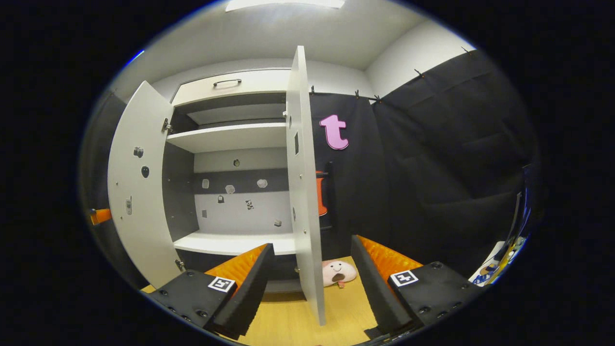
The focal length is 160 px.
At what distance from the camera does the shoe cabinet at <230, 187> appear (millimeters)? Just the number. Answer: 689
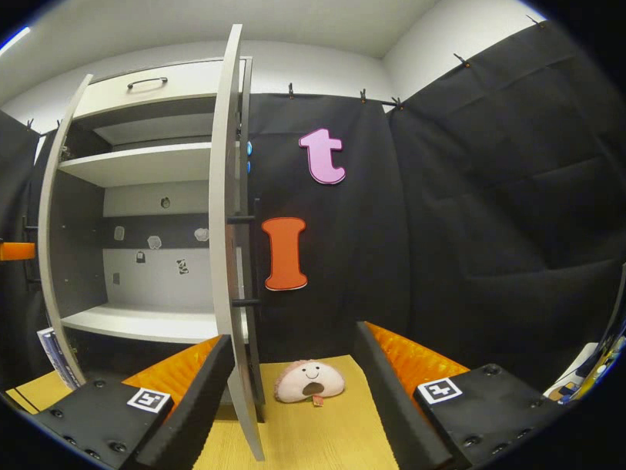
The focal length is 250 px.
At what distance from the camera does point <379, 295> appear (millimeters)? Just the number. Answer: 958
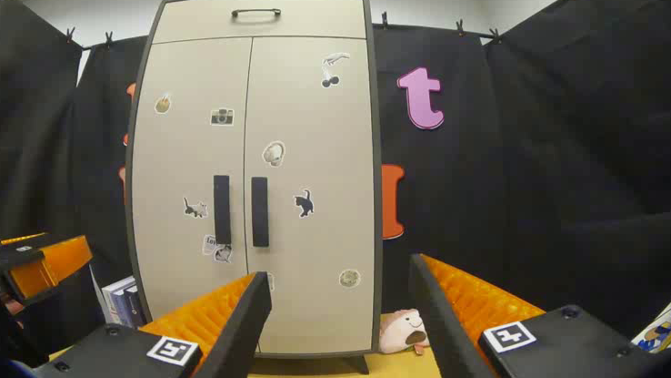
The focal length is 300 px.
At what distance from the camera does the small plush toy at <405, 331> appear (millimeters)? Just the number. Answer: 745
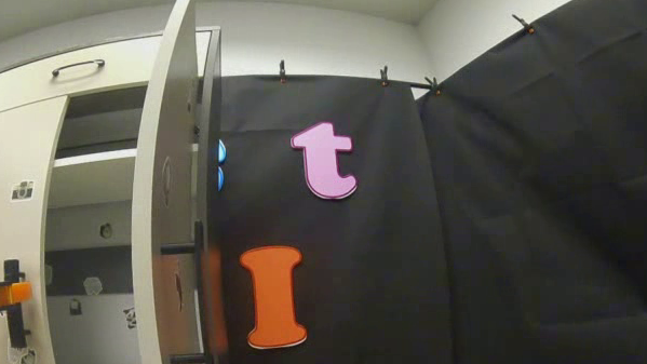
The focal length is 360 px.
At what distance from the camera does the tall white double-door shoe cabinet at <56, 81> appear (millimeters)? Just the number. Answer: 510
